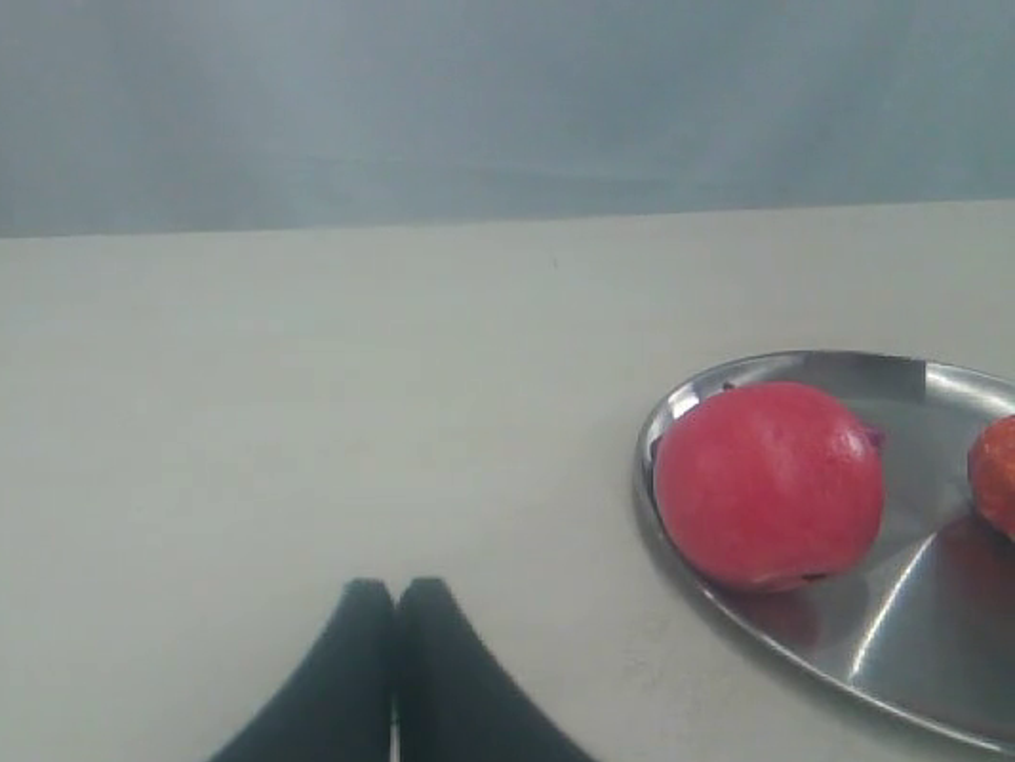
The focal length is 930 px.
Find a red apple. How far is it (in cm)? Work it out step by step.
Pixel: (768, 471)
Edges: (658, 499), (881, 474)
Size in the image = sqrt((881 - 658)**2 + (499 - 474)**2) = 224 px
Physical size ~ 7.7 cm
Depth = focal length * physical size / size in the image = 930 * 7.7 / 224 = 32.0 cm
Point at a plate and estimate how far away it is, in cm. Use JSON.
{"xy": [911, 633], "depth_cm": 34.1}
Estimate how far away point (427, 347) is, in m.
0.517
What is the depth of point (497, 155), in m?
0.846
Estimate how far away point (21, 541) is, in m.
0.385
